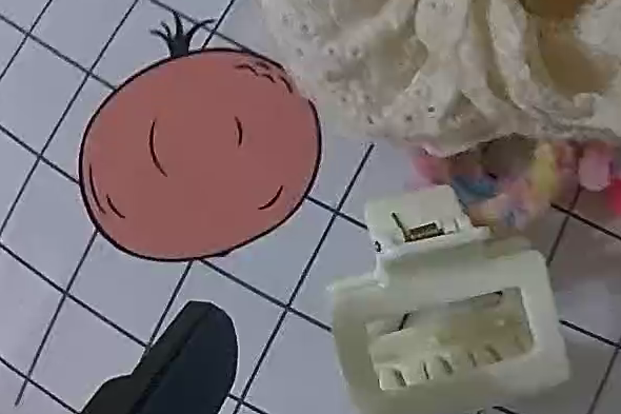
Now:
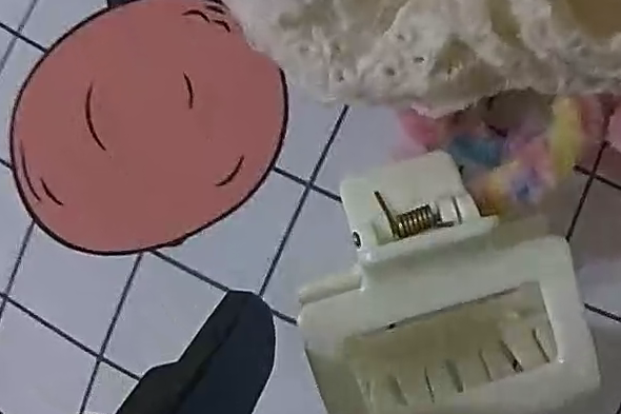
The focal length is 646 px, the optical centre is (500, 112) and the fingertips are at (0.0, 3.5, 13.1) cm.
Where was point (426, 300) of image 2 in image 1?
[429, 296]
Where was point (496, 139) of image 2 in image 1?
[489, 180]
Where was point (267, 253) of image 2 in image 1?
[299, 266]
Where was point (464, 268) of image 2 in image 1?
[461, 272]
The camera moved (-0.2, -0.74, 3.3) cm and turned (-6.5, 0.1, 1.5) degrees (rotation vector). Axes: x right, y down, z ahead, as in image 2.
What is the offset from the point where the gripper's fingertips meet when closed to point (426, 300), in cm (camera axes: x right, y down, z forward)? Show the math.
In image 1: (429, 296)
Lens distortion: small
Without the rotation = (429, 296) rotated by (6.5, -0.1, -1.5) degrees = (433, 221)
Disparity in y = 221 − 300 = -79 px
Pixels from centre = 221 − 112 = 109 px
Depth = (focal length × move down − pixels from centre × move ahead) / disparity = (646 × (-0.74) − 109 × 3.3) / (-79) = (-478.04 − 359.7) / (-79) = -837.74 / (-79) = 10.6 cm
Right of the camera = (x − centre x) × depth / focal length = (426 − 500) × 10.6 / 646 = -1.2 cm
Down from the camera = (y − centre y) × depth / focal length = (300 − 112) × 10.6 / 646 = 3.1 cm
Offset = (right, down, depth) − fingertips = (-1.2, 3.1, 10.6) − (0.0, 3.5, 13.1) = (-1.2, -0.4, -2.5) cm
Would the fingertips close on that exact spot? yes
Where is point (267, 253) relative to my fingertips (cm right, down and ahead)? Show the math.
In image 1: (299, 266)
Lens distortion: noticeable, but triangulation still works here
Without the rotation = (299, 266) rotated by (6.5, -0.1, -1.5) degrees = (305, 195)
Disparity in y = 195 − 253 = -58 px
Pixels from centre = 195 − 112 = 83 px
Depth = (focal length × move down − pixels from centre × move ahead) / disparity = (646 × (-0.74) − 83 × 3.3) / (-58) = (-478.04 − 273.9) / (-58) = -751.94 / (-58) = 13.0 cm
Right of the camera ≈ -5.0 cm
Down from the camera ≈ 3.0 cm
Offset = (right, down, depth) − fingertips = (-5.0, 3.0, 13.0) − (0.0, 3.5, 13.1) = (-5.0, -0.5, -0.1) cm
Would the fingertips close on that exact spot? maybe
